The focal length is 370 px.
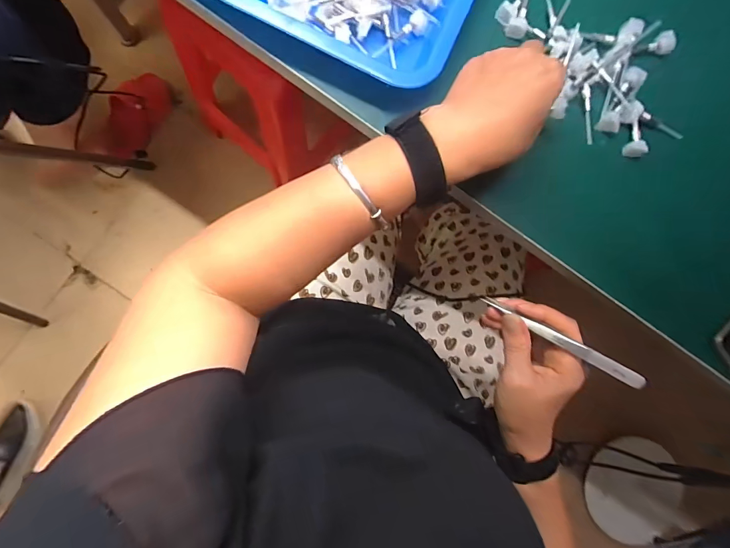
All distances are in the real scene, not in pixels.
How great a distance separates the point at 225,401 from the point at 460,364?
0.400 m

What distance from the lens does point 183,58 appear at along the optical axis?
0.727 metres

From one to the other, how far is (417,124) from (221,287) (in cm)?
16.6

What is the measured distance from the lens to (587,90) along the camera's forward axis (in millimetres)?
348

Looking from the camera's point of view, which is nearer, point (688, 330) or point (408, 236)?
point (688, 330)

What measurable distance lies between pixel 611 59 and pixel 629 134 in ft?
0.231

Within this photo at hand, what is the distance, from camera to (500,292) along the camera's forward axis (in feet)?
1.869

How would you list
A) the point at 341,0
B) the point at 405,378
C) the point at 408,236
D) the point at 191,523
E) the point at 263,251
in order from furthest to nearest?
the point at 408,236 → the point at 405,378 → the point at 341,0 → the point at 263,251 → the point at 191,523

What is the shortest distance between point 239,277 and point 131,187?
3.131 feet

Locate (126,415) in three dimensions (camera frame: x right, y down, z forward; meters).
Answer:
(-0.110, 0.065, 0.172)

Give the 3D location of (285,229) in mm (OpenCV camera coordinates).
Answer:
(-50, -28, 237)

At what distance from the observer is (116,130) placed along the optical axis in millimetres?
978

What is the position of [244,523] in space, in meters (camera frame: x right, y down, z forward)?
(-0.059, 0.123, 0.183)

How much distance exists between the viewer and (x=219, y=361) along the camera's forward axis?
8.41 inches

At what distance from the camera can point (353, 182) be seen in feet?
0.808

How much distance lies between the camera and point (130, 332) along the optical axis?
21.7cm

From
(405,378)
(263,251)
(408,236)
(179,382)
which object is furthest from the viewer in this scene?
(408,236)

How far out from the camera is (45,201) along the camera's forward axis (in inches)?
37.29

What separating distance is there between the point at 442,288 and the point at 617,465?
353 mm

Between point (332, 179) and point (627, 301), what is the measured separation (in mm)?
452

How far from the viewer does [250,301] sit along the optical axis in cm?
24.6

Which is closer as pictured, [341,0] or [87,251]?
[341,0]

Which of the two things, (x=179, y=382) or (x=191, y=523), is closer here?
(x=191, y=523)
